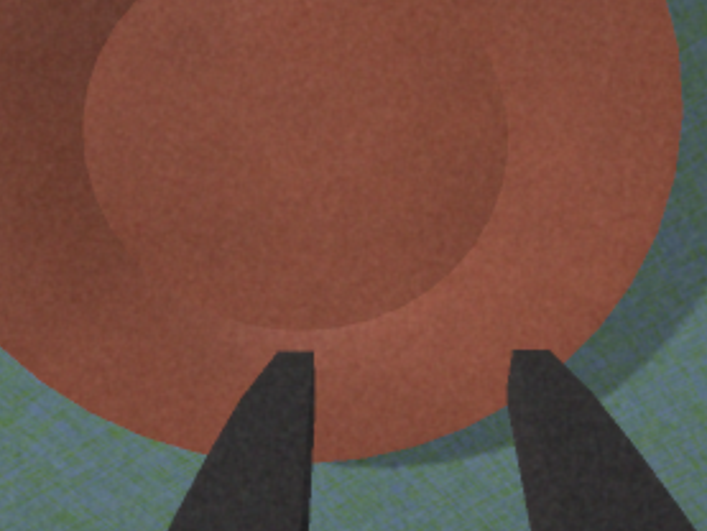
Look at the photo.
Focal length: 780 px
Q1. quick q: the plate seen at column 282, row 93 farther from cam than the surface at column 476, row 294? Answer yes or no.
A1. no

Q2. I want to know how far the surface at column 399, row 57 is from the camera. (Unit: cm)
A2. 22.2 centimetres

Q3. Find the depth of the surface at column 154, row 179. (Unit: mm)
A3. 240 millimetres

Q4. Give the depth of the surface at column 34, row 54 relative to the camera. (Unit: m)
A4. 0.214 metres

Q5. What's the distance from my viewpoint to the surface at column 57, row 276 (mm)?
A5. 249 millimetres

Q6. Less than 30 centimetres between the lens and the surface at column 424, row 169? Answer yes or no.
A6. yes

